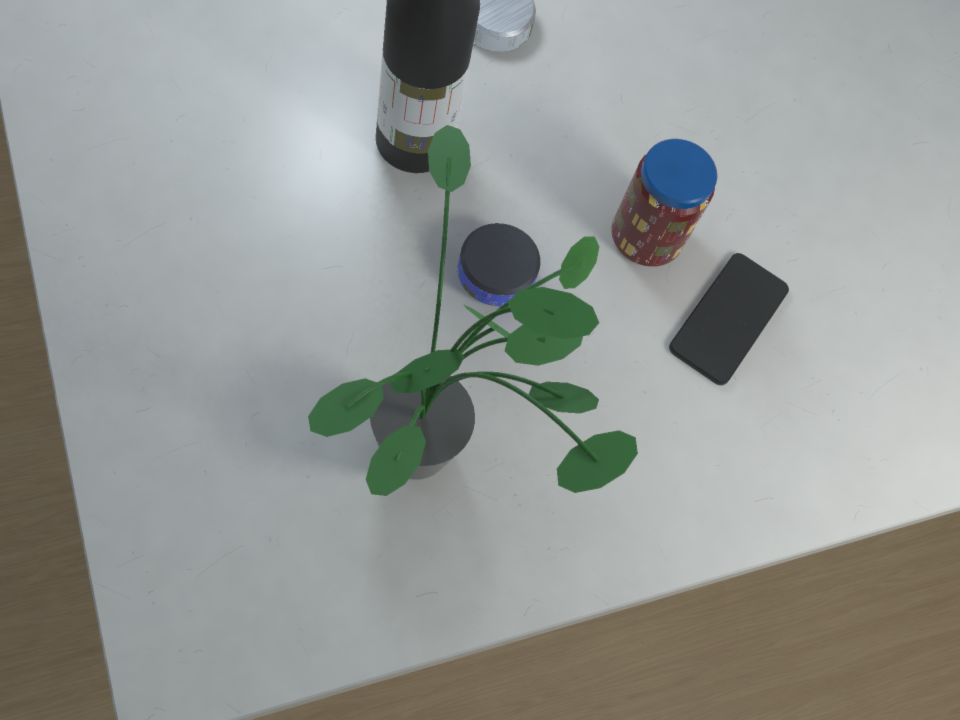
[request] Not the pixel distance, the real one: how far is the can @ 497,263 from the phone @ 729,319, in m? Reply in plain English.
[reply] Estimated: 0.26 metres.
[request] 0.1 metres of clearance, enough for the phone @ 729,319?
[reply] Yes
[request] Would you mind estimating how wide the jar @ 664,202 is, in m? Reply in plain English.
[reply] Approximately 0.08 metres.
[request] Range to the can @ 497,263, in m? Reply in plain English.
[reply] About 1.24 metres from the camera.
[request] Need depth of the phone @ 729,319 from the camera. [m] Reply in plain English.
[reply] Looks like 1.28 metres.
